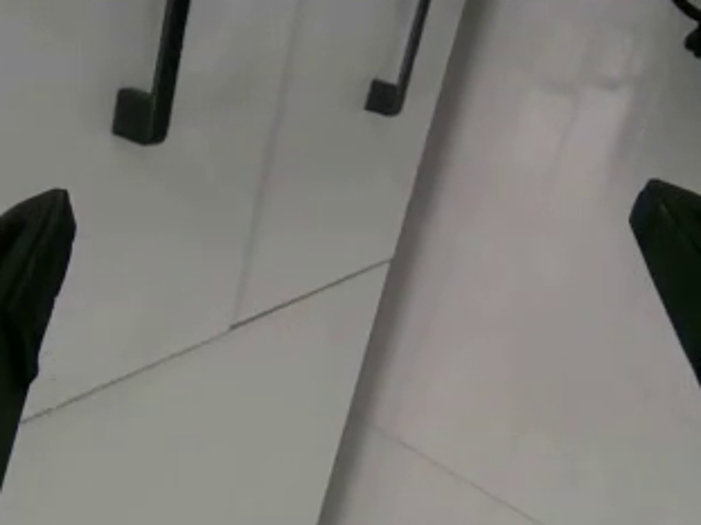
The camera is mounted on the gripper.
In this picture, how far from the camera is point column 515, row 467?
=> 70.8 cm.
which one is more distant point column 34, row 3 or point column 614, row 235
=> Point column 614, row 235.
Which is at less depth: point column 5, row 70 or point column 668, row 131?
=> Point column 5, row 70.
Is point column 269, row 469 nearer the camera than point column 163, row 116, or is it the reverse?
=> Point column 163, row 116.
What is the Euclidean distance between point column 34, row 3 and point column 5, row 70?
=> 2.6 cm.
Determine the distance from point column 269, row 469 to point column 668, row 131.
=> 40.0 cm.
